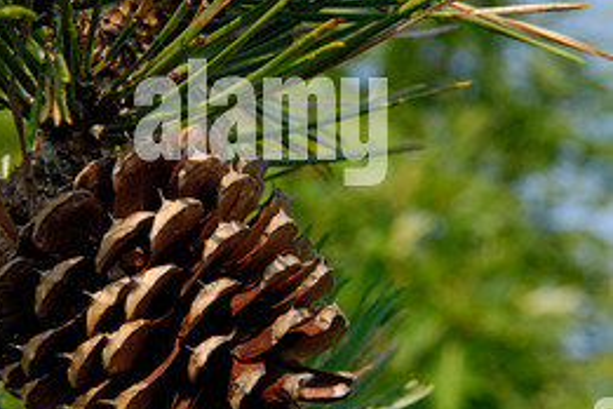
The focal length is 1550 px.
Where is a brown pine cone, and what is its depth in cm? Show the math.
Position in the image: (170, 318)
Endpoints: (19, 252), (348, 393)
Size in pixels = sqrt((348 - 19)**2 + (393 - 252)**2) = 358 px
Physical size ~ 9.3 cm
Depth = focal length * physical size / size in pixels = 1550 * 9.3 / 358 = 40.3 cm
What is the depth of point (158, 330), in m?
0.410
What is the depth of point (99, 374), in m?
0.401
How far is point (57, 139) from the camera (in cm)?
43.3
